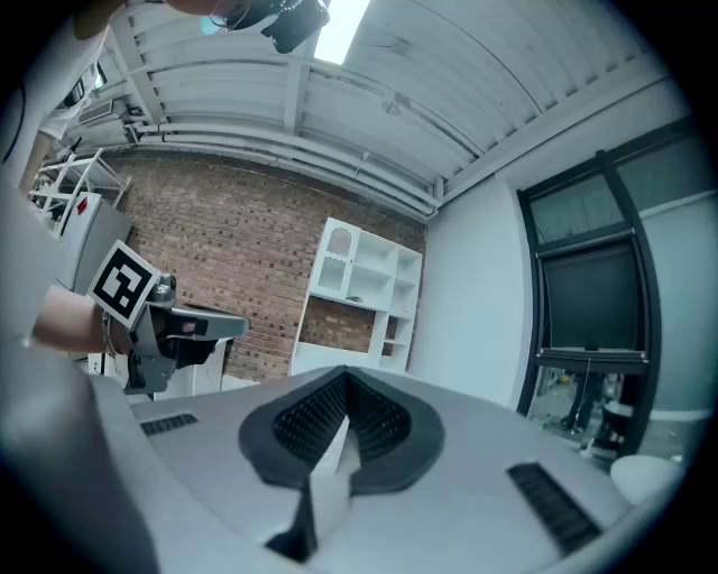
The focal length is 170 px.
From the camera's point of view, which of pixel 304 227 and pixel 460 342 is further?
pixel 304 227

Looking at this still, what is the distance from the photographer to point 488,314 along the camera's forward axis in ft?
3.73

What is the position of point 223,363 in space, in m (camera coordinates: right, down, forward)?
(-1.169, 0.703, 1.221)

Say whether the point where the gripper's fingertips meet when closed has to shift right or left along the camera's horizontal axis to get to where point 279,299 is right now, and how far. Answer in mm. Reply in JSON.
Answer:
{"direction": "left", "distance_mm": 664}

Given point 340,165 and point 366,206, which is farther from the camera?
point 366,206

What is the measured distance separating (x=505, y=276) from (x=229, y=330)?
63.54 inches

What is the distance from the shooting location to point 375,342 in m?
1.52

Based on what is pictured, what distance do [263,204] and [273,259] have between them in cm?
59.6

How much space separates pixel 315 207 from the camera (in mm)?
1659

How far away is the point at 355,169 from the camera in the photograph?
5.080ft

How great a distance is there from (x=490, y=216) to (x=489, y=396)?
1.53 metres

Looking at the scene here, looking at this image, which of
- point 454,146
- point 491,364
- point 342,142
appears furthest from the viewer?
point 342,142

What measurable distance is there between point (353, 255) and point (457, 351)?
1.24 m

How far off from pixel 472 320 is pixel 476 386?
544 millimetres

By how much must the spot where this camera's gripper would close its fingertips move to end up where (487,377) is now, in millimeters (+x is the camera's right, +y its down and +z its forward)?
(1005, 633, 874)

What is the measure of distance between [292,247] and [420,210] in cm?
147.6

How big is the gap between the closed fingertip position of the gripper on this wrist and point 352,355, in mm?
1556

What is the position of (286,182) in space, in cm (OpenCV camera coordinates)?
(-72.5, -111.9, 158.8)

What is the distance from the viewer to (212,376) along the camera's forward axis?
1.06 metres

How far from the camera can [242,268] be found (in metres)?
1.38

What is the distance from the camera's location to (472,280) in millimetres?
1356

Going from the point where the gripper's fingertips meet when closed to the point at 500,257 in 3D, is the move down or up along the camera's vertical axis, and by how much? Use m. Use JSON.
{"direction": "up", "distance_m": 0.288}

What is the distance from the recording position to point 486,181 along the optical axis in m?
1.34

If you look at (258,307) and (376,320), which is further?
(376,320)

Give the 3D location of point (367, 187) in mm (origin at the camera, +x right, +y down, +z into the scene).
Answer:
(147, -1073, 1696)

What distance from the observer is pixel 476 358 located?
112.6cm

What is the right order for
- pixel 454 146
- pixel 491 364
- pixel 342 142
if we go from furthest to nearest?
pixel 342 142, pixel 454 146, pixel 491 364
